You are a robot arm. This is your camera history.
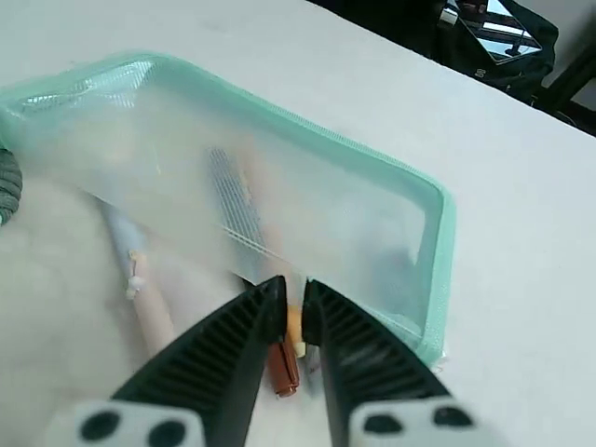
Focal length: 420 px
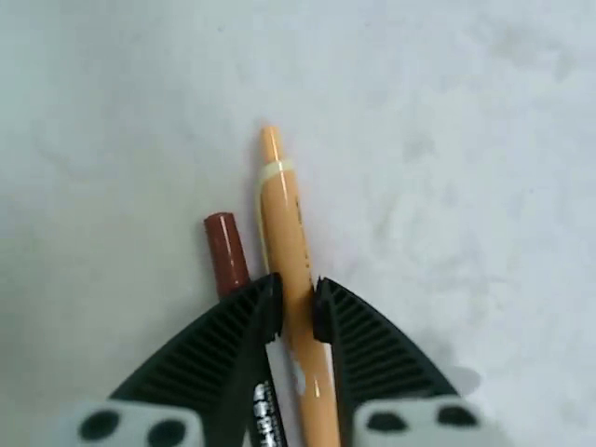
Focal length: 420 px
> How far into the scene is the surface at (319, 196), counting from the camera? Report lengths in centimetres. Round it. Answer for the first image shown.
From where the picture was taken, the surface at (319, 196) is about 27 cm away.
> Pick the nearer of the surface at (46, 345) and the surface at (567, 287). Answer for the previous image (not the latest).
For the surface at (46, 345) versus the surface at (567, 287), closer to the camera is the surface at (46, 345).
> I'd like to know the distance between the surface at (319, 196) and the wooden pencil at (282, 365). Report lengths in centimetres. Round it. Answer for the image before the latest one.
The distance of the surface at (319, 196) from the wooden pencil at (282, 365) is about 12 cm.
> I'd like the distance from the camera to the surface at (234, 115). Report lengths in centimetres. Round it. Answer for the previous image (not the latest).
The surface at (234, 115) appears at a camera distance of 28 cm.
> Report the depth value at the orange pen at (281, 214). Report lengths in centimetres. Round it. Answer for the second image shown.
The camera is separated from the orange pen at (281, 214) by 13 cm.
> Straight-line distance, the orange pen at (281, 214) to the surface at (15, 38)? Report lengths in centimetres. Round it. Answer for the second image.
Going straight from the orange pen at (281, 214) to the surface at (15, 38) covers 10 cm.
